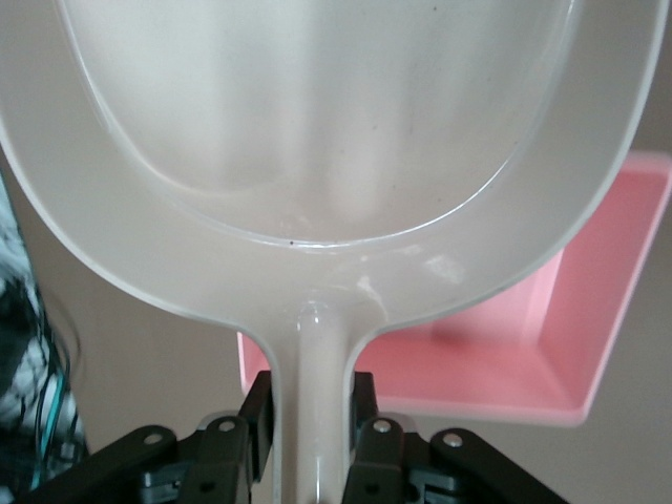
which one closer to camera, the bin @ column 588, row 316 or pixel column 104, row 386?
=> The bin @ column 588, row 316 is closest.
